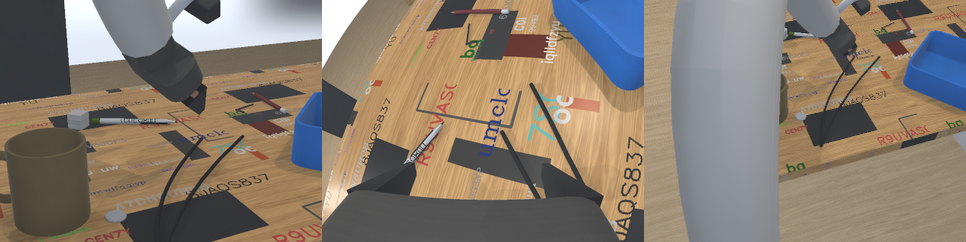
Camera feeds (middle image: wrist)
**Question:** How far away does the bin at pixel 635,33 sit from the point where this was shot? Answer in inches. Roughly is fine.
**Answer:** Roughly 8 inches.

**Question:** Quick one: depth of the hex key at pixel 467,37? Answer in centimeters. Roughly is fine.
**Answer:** Estimated at 30 centimeters.

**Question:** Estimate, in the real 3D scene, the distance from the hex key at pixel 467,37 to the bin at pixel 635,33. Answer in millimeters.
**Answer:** About 244 millimeters apart.

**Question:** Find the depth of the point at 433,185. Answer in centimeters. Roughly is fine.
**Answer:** I'd estimate 23 centimeters.

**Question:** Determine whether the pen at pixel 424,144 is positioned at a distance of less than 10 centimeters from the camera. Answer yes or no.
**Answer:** no

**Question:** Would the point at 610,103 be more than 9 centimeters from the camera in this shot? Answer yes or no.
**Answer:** yes

